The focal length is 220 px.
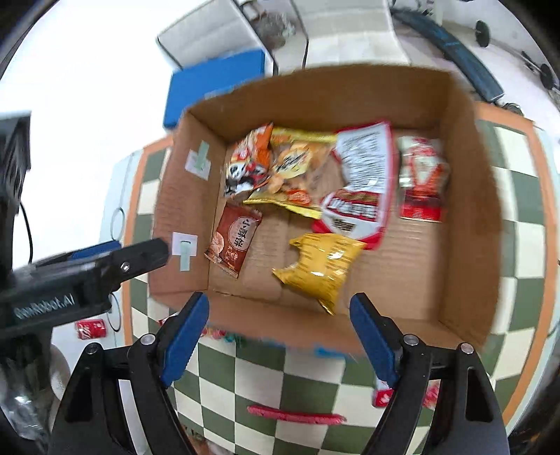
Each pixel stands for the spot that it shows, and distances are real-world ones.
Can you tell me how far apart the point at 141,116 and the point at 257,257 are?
773 millimetres

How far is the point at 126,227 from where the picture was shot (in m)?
0.446

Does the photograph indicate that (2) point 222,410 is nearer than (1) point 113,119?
Yes

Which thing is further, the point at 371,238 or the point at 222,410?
the point at 222,410

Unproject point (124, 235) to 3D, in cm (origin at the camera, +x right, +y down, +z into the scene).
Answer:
(-40.2, -0.3, 44.8)

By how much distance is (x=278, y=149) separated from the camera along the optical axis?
25.0 cm

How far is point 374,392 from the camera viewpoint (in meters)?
0.188

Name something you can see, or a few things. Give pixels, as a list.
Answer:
- cardboard box (469, 245)

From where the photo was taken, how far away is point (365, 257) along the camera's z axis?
21.4 cm

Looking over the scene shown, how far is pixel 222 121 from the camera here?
25.5cm

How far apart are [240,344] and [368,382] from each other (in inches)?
6.89

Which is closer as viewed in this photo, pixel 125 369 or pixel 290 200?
pixel 125 369

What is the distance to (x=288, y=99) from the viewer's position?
0.679 feet

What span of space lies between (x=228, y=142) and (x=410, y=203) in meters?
0.261

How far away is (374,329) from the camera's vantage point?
78mm

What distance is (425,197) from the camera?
7.51 inches

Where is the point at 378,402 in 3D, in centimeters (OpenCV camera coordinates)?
(11.6, 20.0, 18.1)

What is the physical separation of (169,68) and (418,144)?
3.312ft
